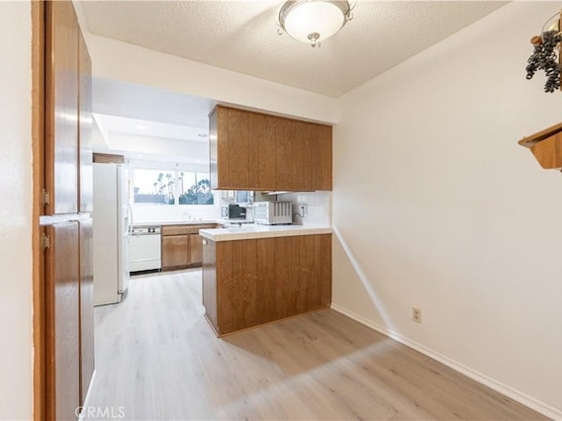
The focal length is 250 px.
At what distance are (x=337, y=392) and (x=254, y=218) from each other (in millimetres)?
2645

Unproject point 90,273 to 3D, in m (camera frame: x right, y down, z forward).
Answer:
(-1.25, 0.41, 1.61)

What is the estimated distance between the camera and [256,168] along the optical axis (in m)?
2.78

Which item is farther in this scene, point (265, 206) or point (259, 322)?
point (265, 206)

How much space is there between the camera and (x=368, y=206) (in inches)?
106

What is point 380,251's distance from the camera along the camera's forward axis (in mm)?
2552

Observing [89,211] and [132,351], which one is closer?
[89,211]

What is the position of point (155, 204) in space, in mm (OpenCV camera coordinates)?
(-2686, -138, 5320)

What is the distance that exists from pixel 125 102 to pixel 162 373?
7.85 ft

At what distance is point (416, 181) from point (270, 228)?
1.60m

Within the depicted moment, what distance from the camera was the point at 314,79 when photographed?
266 cm

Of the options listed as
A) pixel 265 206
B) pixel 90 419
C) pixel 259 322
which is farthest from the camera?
pixel 265 206

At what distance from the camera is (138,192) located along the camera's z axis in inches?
203

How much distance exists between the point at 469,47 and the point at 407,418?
253 centimetres

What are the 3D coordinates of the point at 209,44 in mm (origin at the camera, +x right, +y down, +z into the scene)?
(-591, -1357, 2048)

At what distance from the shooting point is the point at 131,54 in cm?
203

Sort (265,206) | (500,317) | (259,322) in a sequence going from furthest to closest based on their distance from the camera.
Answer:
(265,206), (259,322), (500,317)

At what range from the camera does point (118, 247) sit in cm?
324

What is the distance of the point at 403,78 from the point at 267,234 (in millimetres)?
1979

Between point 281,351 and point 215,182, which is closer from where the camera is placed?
point 281,351

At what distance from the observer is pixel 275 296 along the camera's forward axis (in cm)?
276

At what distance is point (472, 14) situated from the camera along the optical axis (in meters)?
1.78

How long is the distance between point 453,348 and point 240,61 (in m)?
2.99
